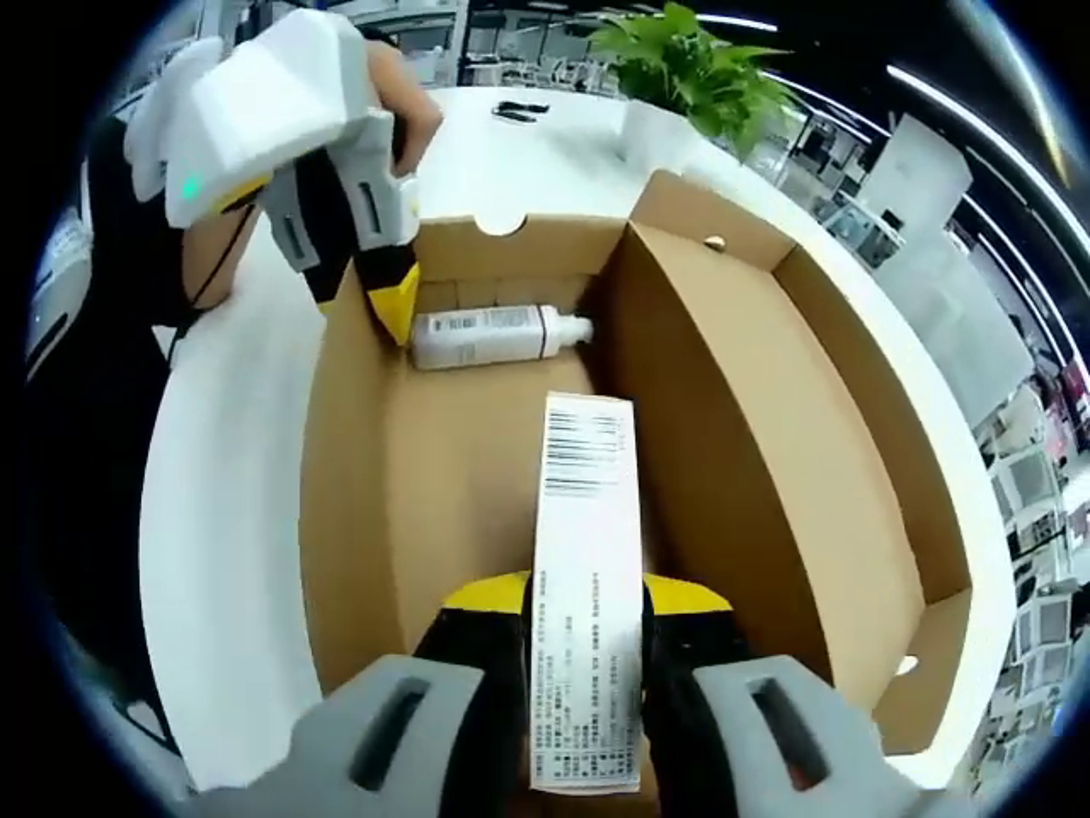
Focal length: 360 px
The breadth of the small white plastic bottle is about 0.034 m.
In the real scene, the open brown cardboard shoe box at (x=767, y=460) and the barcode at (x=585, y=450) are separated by 0.072 m, point to point.
